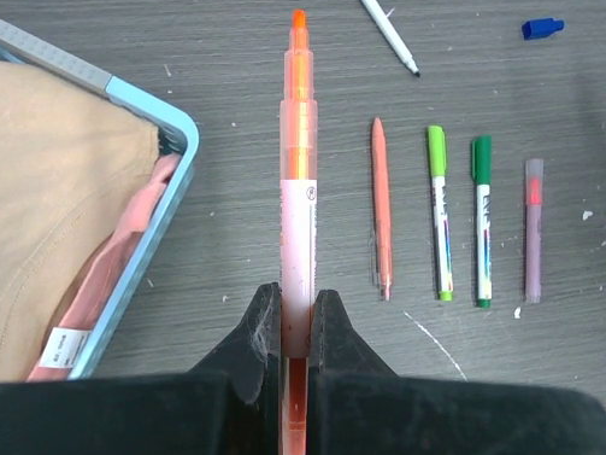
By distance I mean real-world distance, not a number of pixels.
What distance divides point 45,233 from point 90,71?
0.329 feet

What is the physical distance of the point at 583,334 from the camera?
0.39 meters

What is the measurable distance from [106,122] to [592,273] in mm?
397

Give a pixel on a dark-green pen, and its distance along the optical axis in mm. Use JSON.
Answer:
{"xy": [481, 220], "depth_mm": 384}

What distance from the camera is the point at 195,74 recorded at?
37.6 cm

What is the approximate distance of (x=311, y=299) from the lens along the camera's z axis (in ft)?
0.41

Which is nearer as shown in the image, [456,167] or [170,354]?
[170,354]

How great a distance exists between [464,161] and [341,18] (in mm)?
157

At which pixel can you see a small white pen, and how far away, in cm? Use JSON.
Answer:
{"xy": [388, 30], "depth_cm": 39.3}

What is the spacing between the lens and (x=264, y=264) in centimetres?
36.5

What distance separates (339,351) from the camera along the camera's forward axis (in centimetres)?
9.1

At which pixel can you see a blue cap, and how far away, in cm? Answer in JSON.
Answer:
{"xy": [541, 30], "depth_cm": 40.7}

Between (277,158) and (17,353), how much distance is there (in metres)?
0.22

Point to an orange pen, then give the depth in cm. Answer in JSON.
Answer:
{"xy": [382, 208], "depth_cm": 37.3}

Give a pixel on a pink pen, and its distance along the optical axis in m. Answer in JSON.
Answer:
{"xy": [535, 232], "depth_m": 0.386}

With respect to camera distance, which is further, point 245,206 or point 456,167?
point 456,167

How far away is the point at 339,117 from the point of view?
386 millimetres

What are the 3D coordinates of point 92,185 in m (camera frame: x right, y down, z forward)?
(-0.129, -0.026, 0.288)

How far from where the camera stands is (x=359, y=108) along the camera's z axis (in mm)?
390

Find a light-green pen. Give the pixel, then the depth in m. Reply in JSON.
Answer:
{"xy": [440, 210], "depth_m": 0.380}

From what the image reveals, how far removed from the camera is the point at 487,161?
1.275ft

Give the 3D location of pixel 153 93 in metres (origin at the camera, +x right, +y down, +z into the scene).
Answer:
(-0.117, -0.104, 0.370)
